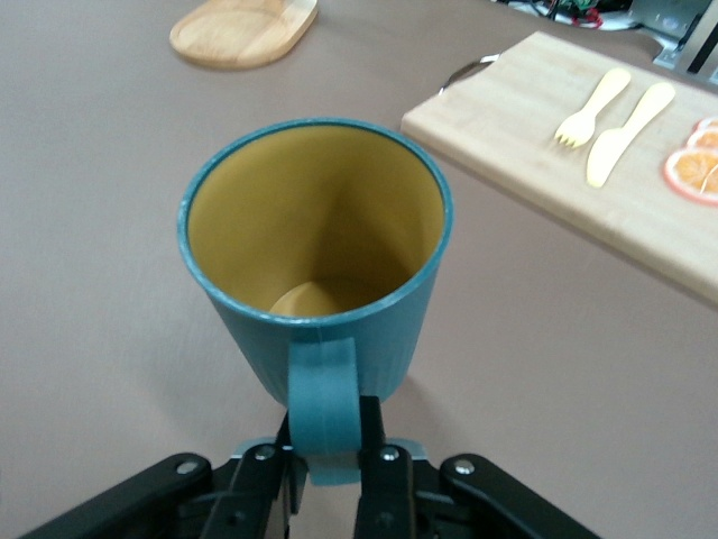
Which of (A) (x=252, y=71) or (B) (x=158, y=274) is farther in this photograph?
(A) (x=252, y=71)

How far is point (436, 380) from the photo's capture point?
0.803 feet

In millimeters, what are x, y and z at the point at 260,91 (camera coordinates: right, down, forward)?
(-100, -179, 425)

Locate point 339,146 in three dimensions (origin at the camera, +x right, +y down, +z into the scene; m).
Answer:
(-0.008, -0.045, 0.154)

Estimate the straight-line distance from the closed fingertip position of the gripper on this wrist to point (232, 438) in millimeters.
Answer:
84

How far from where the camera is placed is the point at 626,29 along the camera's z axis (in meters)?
0.54

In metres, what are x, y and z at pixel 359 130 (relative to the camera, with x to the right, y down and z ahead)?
(-0.001, -0.049, 0.148)

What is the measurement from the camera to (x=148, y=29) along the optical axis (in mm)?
505

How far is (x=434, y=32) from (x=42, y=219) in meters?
0.45

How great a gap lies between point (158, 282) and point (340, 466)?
209 mm

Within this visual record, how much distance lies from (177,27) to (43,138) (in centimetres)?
20.6

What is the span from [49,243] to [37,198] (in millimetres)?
53

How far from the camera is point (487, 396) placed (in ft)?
0.79

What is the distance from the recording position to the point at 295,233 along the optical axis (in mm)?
184

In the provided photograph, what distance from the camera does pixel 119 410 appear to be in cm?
23.0

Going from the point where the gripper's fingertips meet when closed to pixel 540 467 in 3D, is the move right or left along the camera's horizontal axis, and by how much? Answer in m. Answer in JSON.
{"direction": "right", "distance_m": 0.100}

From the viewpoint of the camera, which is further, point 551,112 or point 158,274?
point 551,112

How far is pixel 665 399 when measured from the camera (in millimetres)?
240

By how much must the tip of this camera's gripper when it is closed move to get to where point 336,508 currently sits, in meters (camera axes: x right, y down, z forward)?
(-0.002, 0.048, 0.040)

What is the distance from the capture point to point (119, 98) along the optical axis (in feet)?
1.36

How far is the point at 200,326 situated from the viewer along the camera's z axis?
26.3 centimetres

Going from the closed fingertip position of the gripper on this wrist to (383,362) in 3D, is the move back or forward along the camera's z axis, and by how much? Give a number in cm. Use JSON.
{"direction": "back", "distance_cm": 3.0}

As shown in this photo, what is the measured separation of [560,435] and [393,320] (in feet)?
0.54

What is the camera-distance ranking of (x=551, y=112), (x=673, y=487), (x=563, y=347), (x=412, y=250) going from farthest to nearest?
(x=551, y=112), (x=563, y=347), (x=673, y=487), (x=412, y=250)

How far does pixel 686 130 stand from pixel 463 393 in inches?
12.51

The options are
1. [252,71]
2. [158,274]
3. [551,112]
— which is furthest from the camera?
[252,71]

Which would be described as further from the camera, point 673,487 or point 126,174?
point 126,174
